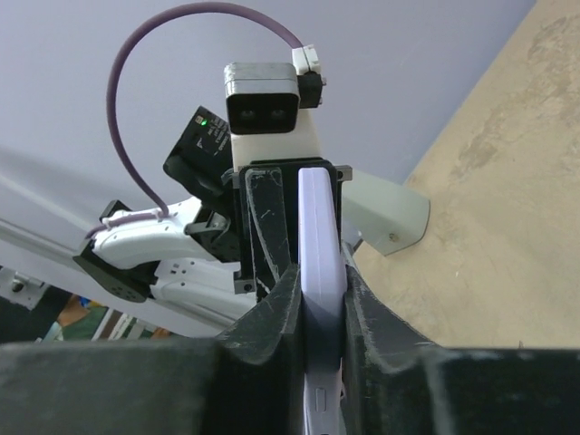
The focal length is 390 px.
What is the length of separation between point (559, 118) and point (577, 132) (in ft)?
0.15

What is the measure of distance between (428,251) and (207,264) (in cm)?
33.2

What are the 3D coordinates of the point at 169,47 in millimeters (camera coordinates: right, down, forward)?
(-219, -313, 752)

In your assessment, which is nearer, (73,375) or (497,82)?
(73,375)

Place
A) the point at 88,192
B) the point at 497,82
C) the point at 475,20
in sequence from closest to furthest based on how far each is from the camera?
the point at 497,82 → the point at 475,20 → the point at 88,192

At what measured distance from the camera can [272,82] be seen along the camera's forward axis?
23.1 cm

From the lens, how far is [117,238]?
1.593 ft

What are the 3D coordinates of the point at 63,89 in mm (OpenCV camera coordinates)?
(-439, -250, 814)

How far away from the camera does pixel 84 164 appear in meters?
0.88

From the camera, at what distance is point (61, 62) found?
792 mm

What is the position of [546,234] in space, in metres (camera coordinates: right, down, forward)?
(0.288, 0.019, 0.413)

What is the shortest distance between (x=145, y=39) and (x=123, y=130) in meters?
0.19

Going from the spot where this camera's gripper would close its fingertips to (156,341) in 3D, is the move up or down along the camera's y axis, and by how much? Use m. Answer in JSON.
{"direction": "up", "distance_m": 0.017}

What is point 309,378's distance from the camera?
11.7 cm

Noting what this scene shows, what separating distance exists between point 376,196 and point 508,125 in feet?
0.74

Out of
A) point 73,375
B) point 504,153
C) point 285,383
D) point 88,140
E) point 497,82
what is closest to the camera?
point 73,375

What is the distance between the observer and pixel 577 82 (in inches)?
18.76

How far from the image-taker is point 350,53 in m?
0.73

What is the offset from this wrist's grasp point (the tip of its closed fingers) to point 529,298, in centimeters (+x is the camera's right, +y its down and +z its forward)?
(24.4, 5.9, 24.8)

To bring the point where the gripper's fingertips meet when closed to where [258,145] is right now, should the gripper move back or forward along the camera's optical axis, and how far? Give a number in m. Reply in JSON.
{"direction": "forward", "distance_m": 0.122}

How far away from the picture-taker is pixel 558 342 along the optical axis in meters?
0.34

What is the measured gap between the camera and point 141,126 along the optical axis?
0.83 meters

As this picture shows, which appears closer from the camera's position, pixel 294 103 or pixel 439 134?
pixel 294 103

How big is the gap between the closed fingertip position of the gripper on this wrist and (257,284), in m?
0.12

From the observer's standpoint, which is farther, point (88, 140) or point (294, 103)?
point (88, 140)

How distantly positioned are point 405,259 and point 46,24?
77.3cm

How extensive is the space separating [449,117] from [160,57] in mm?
574
